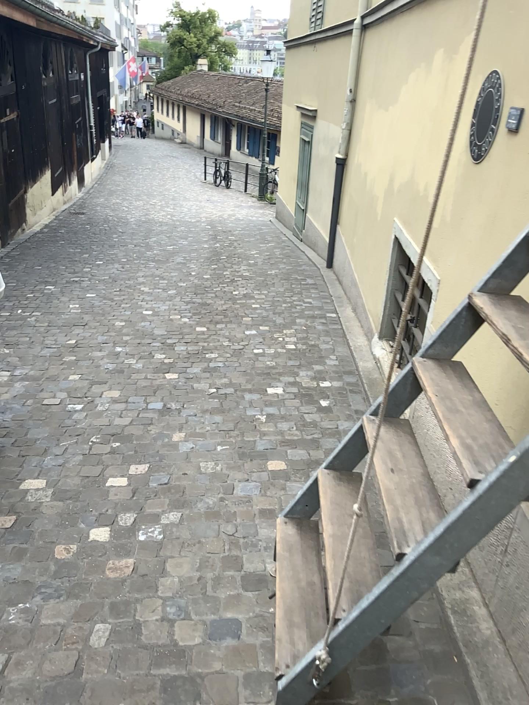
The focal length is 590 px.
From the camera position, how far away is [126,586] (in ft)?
6.44

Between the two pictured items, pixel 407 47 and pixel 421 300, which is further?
pixel 407 47

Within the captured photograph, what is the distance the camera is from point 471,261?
2312 mm

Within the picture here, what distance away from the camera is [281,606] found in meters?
1.66

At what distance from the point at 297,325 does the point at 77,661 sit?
11.5 feet

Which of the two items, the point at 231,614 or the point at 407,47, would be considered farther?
the point at 407,47

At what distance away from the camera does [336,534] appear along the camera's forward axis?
65.4 inches

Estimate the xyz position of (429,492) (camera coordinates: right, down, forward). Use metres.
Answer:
(0.40, 0.36, 1.42)

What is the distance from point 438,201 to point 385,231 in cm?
177

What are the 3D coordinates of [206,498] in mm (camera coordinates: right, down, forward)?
(-240, 651, 2482)

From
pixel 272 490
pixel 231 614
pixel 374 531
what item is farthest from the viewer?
pixel 272 490

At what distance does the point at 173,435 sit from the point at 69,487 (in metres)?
0.65

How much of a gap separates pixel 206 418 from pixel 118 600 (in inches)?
55.8

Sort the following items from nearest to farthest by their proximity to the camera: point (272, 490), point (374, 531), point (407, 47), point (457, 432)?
point (457, 432) < point (374, 531) < point (272, 490) < point (407, 47)

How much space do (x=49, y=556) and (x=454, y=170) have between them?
2298 millimetres

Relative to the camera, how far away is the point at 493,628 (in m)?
1.71

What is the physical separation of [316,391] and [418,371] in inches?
83.8

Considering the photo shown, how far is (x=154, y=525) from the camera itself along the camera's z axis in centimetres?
228

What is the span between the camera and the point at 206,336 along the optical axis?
461 cm

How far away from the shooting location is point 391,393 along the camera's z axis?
177cm

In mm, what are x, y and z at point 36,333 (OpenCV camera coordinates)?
(-1802, -92, 4641)

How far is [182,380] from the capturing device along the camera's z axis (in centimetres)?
378
